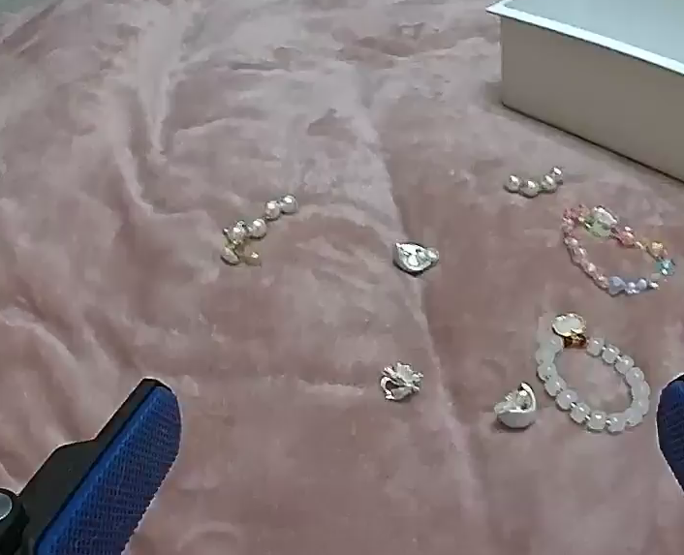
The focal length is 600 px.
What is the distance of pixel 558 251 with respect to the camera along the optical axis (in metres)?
0.37

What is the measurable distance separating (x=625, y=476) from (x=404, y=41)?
494 mm

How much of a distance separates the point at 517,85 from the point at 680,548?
15.49 inches

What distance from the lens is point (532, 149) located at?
444mm

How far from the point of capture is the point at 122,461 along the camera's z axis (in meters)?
0.09

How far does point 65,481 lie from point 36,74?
55.7cm

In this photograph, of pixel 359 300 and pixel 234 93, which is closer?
pixel 359 300

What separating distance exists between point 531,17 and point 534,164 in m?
0.12

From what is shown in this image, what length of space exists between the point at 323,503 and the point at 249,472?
0.04 metres

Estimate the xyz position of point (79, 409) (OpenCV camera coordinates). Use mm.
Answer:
(-137, 70, 285)

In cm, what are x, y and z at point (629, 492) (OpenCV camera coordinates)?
(13.5, 10.8, 25.2)

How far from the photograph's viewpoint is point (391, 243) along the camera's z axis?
38.1 cm

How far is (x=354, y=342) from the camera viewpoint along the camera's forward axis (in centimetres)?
31.8

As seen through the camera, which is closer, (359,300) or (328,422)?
(328,422)

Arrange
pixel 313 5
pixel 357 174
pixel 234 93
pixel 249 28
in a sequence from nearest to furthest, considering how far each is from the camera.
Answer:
1. pixel 357 174
2. pixel 234 93
3. pixel 249 28
4. pixel 313 5

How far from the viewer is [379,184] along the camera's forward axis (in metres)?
0.42

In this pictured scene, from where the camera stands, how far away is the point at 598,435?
27.8 centimetres

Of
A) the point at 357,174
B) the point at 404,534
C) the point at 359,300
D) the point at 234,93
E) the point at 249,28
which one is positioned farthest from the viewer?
the point at 249,28

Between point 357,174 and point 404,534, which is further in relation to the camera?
point 357,174

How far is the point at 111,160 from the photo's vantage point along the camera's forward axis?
427mm

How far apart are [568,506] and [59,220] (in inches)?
13.89

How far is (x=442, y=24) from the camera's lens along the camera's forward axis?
2.036 feet

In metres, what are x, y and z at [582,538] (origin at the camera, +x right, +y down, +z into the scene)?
(0.106, 0.123, 0.239)
